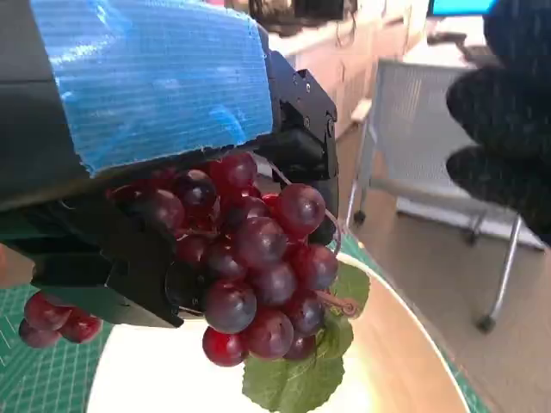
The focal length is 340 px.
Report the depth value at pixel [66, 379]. About 28.6cm
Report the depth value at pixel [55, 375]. About 29.0cm
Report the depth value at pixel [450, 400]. About 21.8cm
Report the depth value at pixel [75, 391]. About 27.6cm
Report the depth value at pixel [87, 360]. About 30.3cm
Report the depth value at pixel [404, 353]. About 25.3cm
